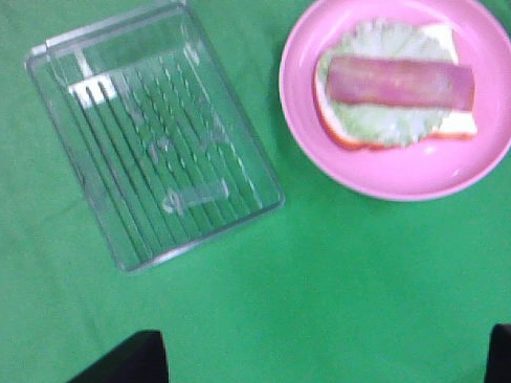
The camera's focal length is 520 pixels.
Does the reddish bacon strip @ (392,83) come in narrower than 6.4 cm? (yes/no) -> yes
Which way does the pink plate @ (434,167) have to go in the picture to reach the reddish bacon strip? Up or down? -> up
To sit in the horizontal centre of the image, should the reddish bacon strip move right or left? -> left
